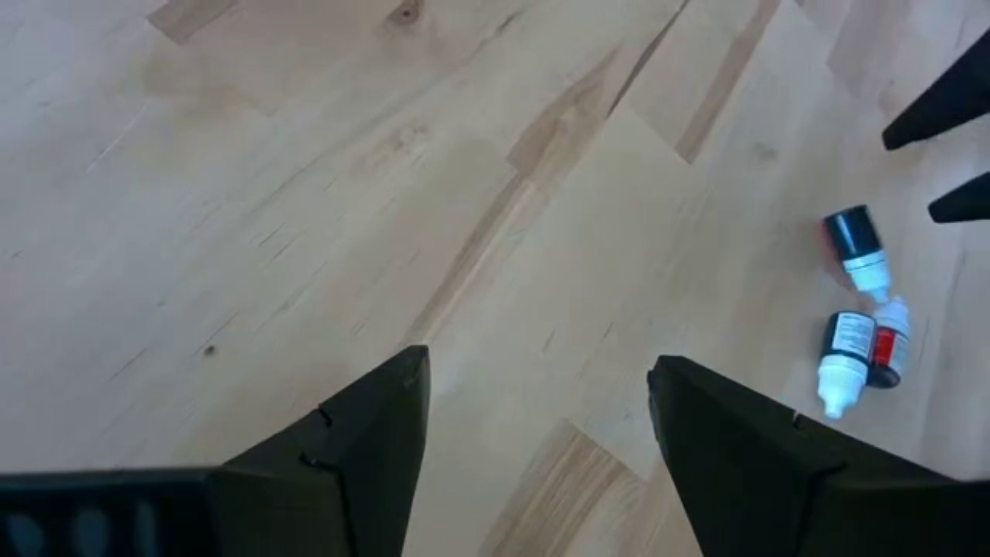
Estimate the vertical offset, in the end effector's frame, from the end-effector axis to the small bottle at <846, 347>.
It's 4.4 cm down in the gripper's frame.
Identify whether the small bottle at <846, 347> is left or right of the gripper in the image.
Right, no doubt.
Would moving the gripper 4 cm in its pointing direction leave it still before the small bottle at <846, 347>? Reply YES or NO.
YES.
